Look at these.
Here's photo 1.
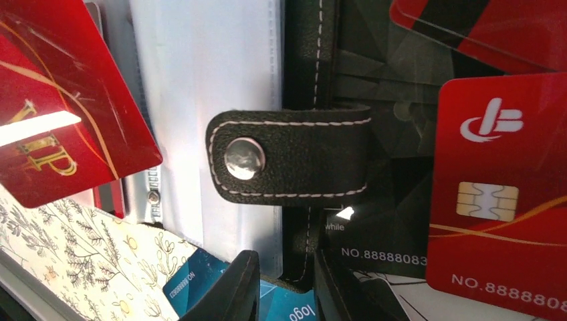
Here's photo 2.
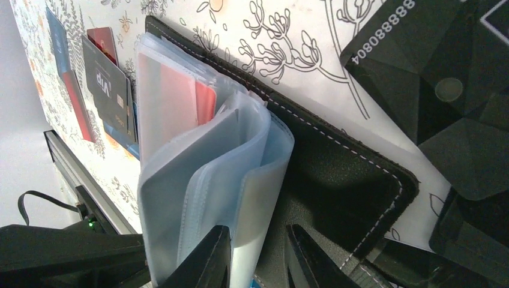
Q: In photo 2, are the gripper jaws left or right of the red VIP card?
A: right
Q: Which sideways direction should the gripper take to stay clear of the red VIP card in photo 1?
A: left
